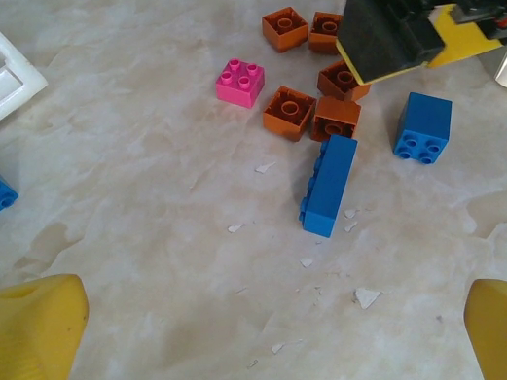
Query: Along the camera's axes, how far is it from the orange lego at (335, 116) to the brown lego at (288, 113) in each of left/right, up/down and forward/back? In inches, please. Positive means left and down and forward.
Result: (+1.3, -0.1, +0.5)
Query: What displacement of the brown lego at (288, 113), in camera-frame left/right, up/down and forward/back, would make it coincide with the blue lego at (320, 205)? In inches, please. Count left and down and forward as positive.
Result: (-0.7, +2.5, -2.0)
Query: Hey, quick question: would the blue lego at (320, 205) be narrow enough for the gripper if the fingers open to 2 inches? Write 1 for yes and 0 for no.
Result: 1
